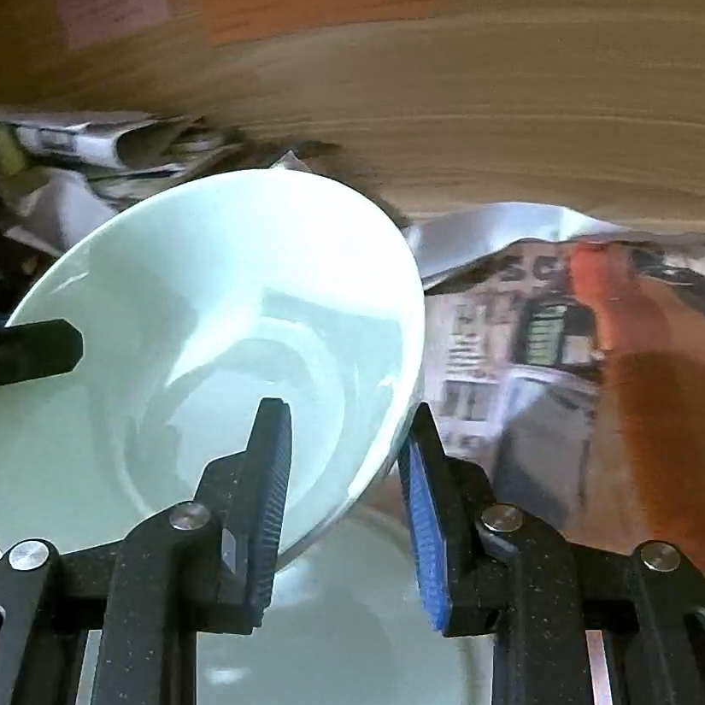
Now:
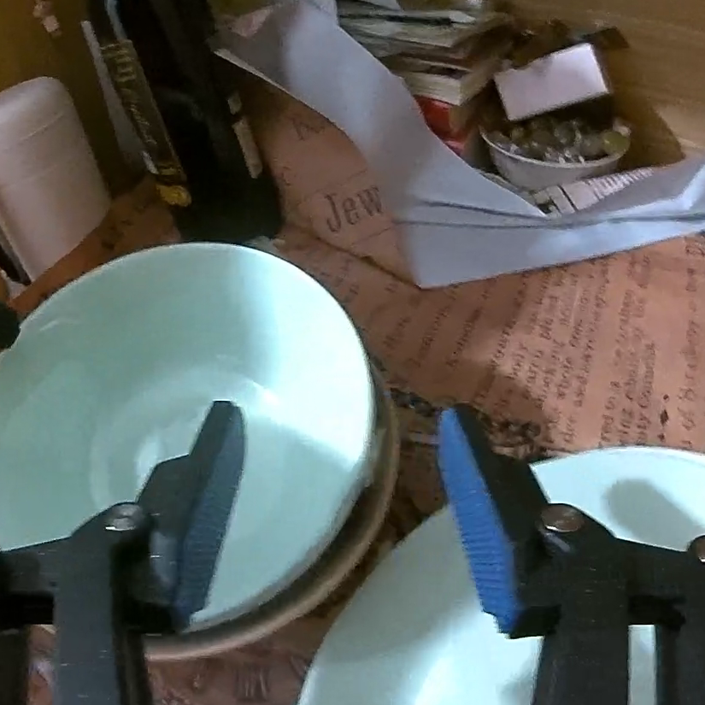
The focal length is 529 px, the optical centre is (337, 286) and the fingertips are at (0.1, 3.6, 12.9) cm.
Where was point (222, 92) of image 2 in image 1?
[18, 260]
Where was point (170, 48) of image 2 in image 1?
out of view
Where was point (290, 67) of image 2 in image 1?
[67, 229]
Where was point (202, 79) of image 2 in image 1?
[3, 253]
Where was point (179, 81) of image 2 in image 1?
out of view
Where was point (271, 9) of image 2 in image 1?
[41, 190]
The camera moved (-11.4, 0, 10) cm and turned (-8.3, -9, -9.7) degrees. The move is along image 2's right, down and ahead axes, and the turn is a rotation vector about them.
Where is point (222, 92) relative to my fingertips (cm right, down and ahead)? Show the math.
Match in image 1: (18, 260)
Lens distortion: too large to triangulate
Depth: about 28.1 cm
Right of the camera: about -6.5 cm
Down from the camera: about -11.0 cm
Offset = (right, down, depth) - fingertips = (-6.5, -11.0, 28.1) - (0.1, 3.6, 12.9) = (-6.6, -14.6, 15.2) cm
Would the fingertips close on that exact spot? no
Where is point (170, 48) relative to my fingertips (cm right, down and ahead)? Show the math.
Match in image 1: out of view, so can't triangulate
Depth: about 25.0 cm
Right of the camera: about -8.9 cm
Down from the camera: about -12.6 cm
Offset = (right, down, depth) - fingertips = (-8.9, -12.6, 25.0) - (0.1, 3.6, 12.9) = (-9.0, -16.2, 12.1) cm
Would the fingertips close on that exact spot? no
